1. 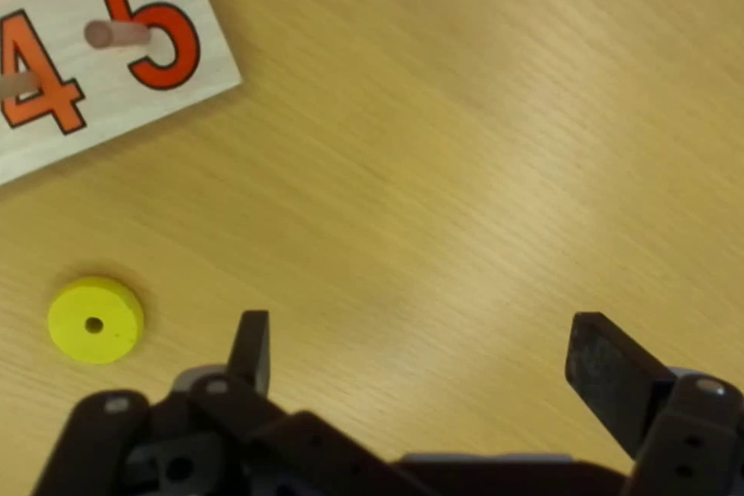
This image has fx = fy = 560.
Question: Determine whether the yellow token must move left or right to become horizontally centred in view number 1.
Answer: right

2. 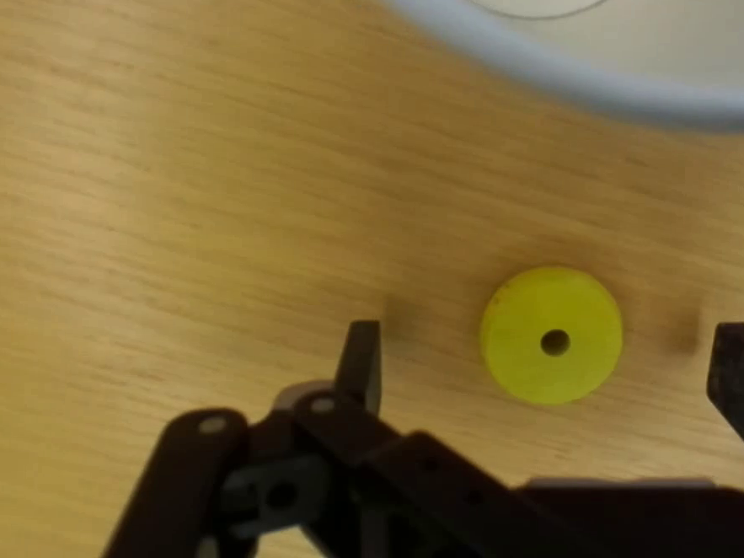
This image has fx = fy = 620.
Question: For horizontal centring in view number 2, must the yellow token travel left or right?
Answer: left

